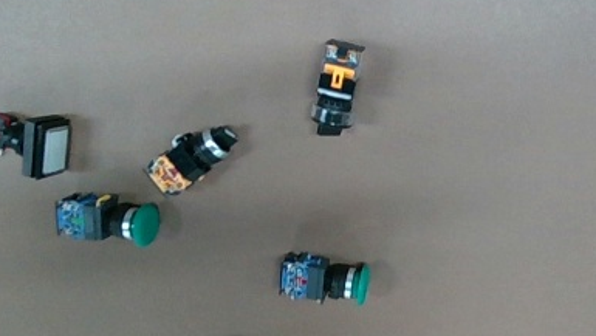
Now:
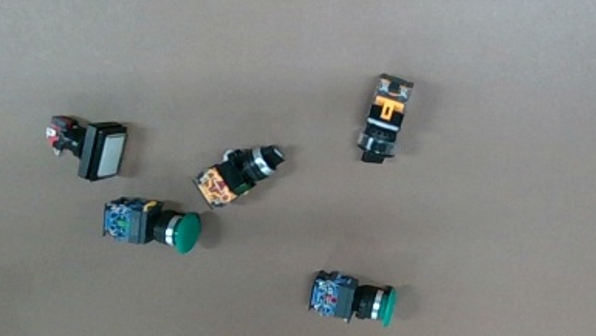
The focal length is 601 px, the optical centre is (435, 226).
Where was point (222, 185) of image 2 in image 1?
[174, 172]
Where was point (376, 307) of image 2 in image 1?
[349, 285]
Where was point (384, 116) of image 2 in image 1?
[335, 85]
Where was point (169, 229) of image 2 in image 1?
[125, 223]
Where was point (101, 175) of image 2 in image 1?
[47, 172]
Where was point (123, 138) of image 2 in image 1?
[66, 131]
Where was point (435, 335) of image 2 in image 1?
[415, 309]
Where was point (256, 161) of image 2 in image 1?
[206, 144]
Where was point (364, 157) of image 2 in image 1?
[319, 130]
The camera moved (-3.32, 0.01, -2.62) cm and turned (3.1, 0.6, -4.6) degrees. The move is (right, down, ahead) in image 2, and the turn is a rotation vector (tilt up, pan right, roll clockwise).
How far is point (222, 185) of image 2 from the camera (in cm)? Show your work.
In image 1: (174, 172)
Lens distortion: small
With the camera's turn undone = (174, 172) rotated by (-3.1, -0.6, 4.6) degrees = (172, 183)
Parallax in x = 172 - 222 = -50 px
Pixels from centre = 172 - 435 = -263 px
Depth = (focal length * move right - pixels from centre * move ahead) / parallax = (601 * (-3.32) - (-263) * (-2.62)) / (-50) = (-1995.32 - 689.06) / (-50) = -2684.38 / (-50) = 53.7 cm
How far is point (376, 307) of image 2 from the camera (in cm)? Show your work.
In image 1: (349, 285)
Lens distortion: small
With the camera's turn undone = (349, 285) rotated by (-3.1, -0.6, 4.6) degrees = (336, 311)
Parallax in x = 336 - 376 = -40 px
Pixels from centre = 336 - 435 = -99 px
Depth = (focal length * move right - pixels from centre * move ahead) / parallax = (601 * (-3.32) - (-99) * (-2.62)) / (-40) = (-1995.32 - 259.38) / (-40) = -2254.7 / (-40) = 56.4 cm
